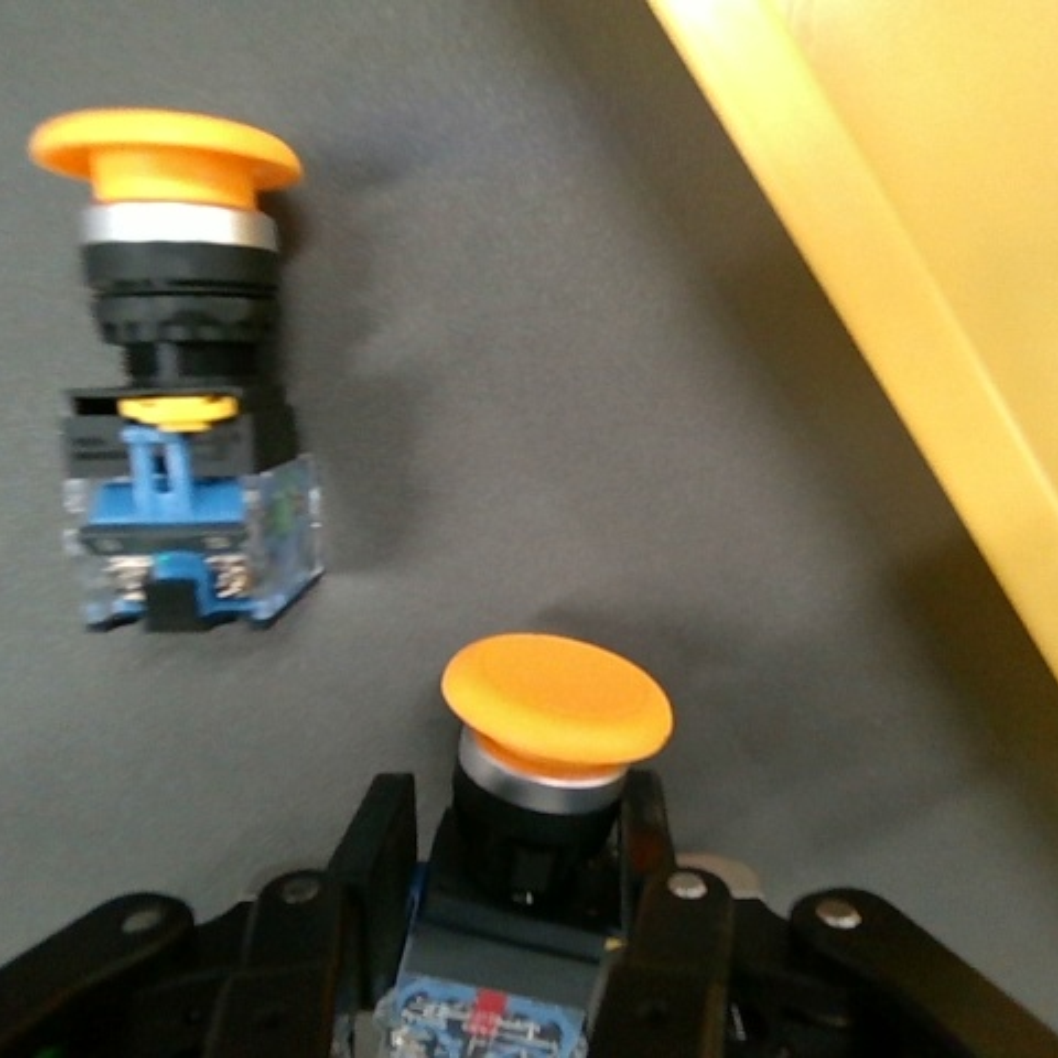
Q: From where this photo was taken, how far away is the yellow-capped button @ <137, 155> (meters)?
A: 0.123 m
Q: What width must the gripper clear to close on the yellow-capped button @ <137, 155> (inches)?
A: 0.5 in
